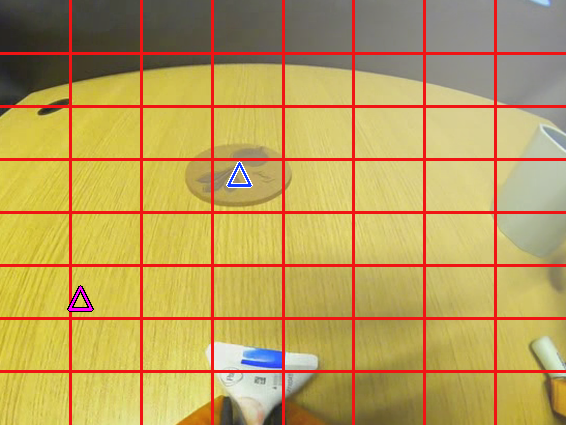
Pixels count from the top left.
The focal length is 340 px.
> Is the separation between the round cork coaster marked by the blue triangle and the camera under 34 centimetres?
Yes
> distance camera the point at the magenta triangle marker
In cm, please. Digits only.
16.9
